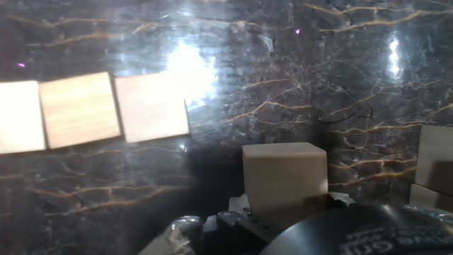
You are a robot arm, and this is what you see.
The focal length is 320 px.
Prompt: From this photo, how wide is the tan block at (153, 112)? (in centimeters) Reply in plain English.
Response: Best guess: 4.7 centimetres.

Prompt: camera to the tan block at (153, 112) distance pls
(in centimeters) Reply in plain English.
Response: The depth is 23.9 centimetres.

